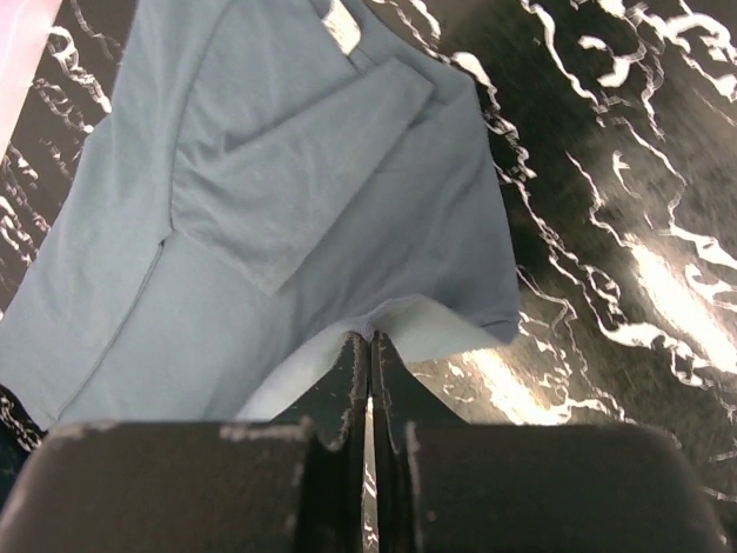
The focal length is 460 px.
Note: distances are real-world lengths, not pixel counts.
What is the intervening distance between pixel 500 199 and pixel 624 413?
162 mm

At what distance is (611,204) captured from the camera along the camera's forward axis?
0.263 meters

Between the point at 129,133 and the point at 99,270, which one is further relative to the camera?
the point at 99,270

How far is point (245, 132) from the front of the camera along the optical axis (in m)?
0.345

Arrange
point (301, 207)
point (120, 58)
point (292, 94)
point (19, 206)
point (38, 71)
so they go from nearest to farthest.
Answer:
point (292, 94), point (301, 207), point (120, 58), point (38, 71), point (19, 206)

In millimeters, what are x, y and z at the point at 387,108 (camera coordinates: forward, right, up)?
(297, 12, 108)

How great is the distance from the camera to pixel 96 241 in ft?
1.454

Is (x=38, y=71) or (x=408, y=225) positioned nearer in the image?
(x=408, y=225)

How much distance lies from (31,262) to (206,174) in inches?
10.98

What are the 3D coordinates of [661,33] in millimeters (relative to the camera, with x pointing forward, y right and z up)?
(231, 149, 124)

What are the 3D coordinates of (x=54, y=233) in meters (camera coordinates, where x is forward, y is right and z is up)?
(0.470, -0.320, 0.044)

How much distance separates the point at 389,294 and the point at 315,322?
0.074 m

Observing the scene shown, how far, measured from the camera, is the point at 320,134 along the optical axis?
31.9cm

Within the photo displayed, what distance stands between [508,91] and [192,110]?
0.775 feet

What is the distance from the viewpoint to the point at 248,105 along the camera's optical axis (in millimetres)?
337

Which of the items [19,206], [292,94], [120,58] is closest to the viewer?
[292,94]

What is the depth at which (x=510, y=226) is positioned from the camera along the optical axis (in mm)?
289

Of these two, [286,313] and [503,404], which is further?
[286,313]

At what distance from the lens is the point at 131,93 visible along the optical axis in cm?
37.3

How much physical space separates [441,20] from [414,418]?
0.261 meters

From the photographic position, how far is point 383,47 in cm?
28.7

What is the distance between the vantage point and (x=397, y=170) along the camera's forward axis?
0.306m

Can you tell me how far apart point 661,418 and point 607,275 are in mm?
101
